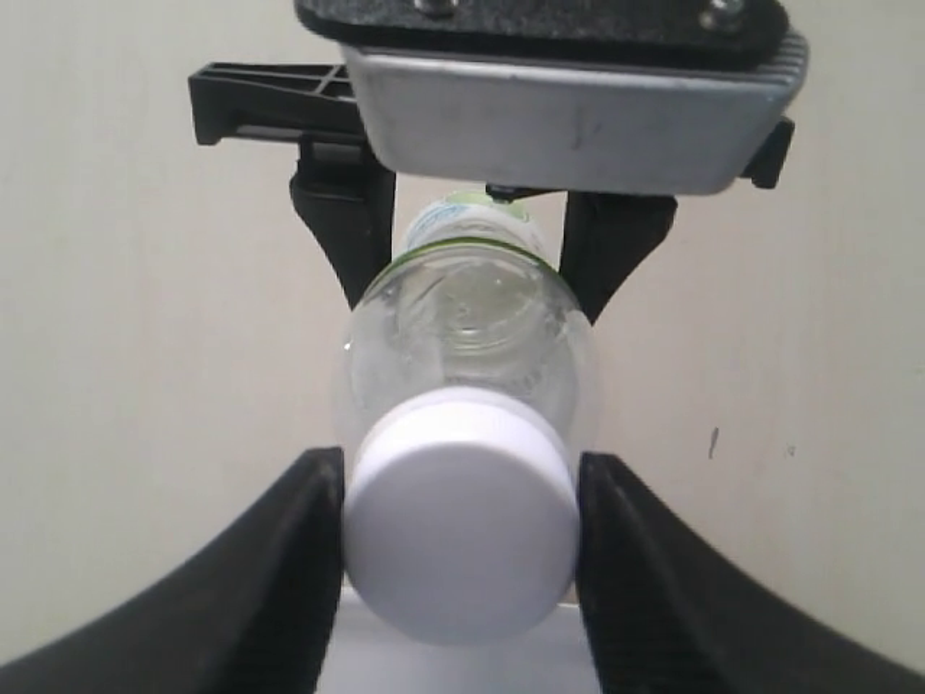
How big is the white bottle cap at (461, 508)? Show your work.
Actual size ≈ 3.9 cm
Edge pixels: (461, 388), (461, 644)
Apparent size = 644 - 388 = 256 px
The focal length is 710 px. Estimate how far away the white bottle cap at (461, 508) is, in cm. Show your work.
Depth = focal length · actual size / apparent size = 710 · 3.9 / 256 = 10.8 cm
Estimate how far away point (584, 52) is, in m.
0.109
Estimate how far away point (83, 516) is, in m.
0.374
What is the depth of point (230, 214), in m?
0.379
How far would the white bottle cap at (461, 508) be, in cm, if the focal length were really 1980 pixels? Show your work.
Depth = focal length · actual size / apparent size = 1980 · 3.9 / 256 = 30.2 cm
